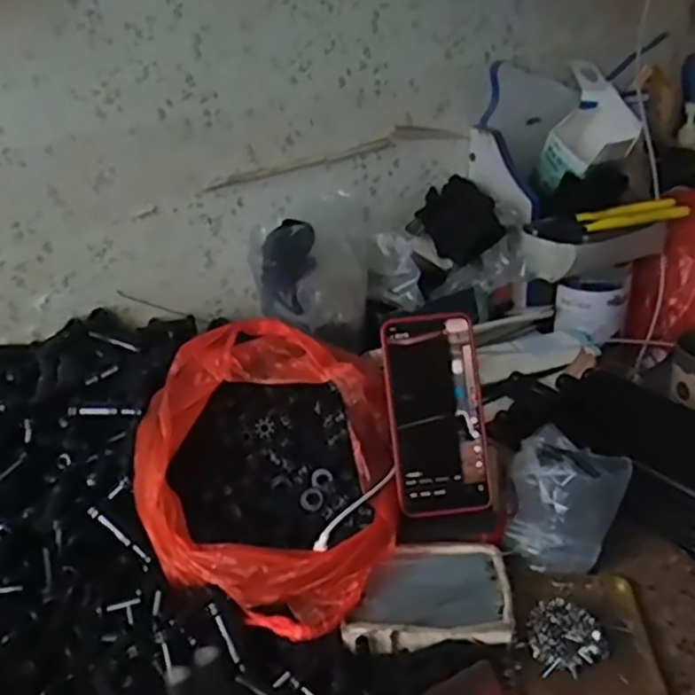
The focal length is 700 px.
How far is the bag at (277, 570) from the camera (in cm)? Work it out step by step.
Edges: (275, 319), (275, 634)
True size across the line of sight ≈ 26.6 cm
Size in pixels = 634 − 319 = 315 px
Depth = focal length × true size ÷ size in pixels = 700 × 26.6 ÷ 315 = 59.1 cm
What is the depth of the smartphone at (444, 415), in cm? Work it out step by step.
Edges: (424, 314), (448, 514)
True size across the line of sight ≈ 16.7 cm
Size in pixels = √((448 − 424)² + (514 − 314)²) = 201 px
Depth = focal length × true size ÷ size in pixels = 700 × 16.7 ÷ 201 = 58.2 cm
